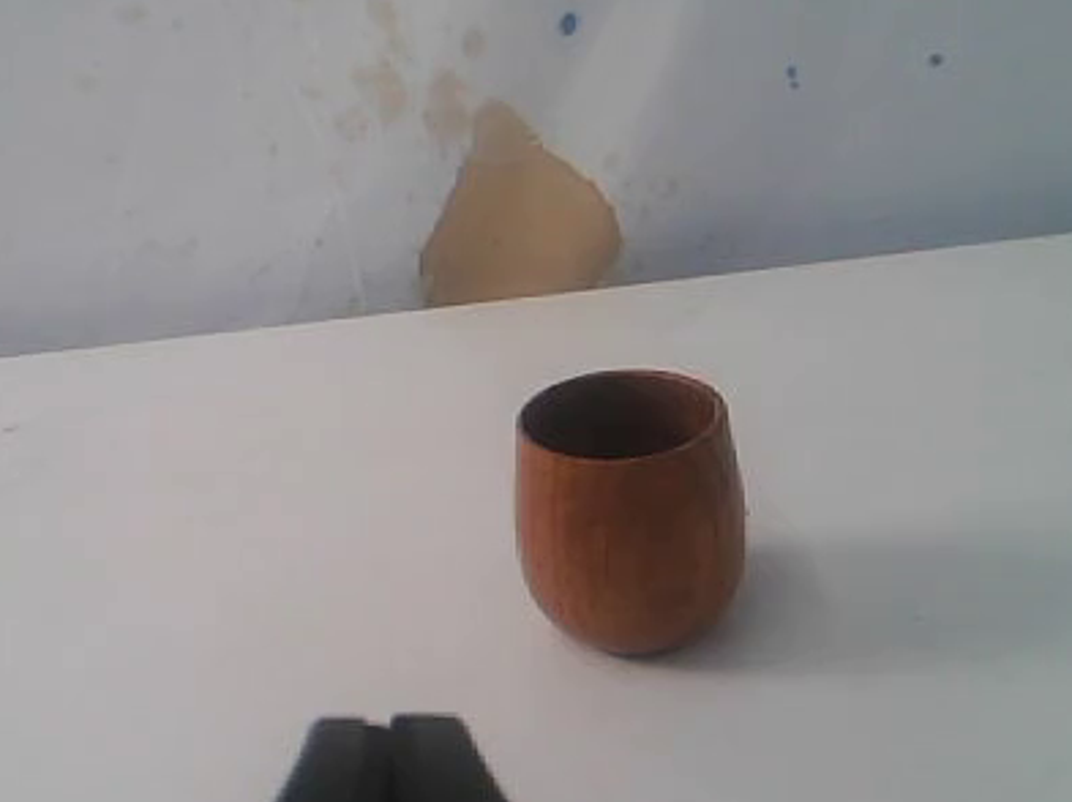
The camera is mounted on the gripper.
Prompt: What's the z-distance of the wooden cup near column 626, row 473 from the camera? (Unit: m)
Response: 0.404 m

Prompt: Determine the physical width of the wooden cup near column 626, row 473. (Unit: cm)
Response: 7.1 cm

